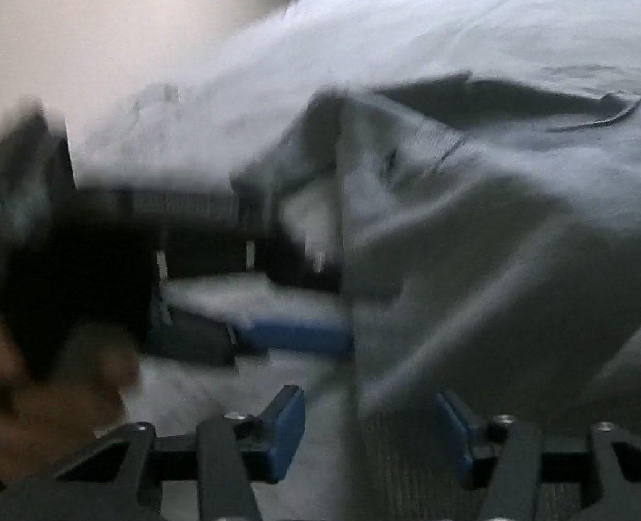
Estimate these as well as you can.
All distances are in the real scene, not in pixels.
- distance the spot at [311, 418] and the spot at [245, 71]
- 31.7 inches
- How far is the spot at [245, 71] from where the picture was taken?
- 33.6 inches
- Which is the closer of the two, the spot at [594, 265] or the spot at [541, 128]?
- The spot at [594, 265]
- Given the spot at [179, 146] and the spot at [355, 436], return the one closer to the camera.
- The spot at [355, 436]
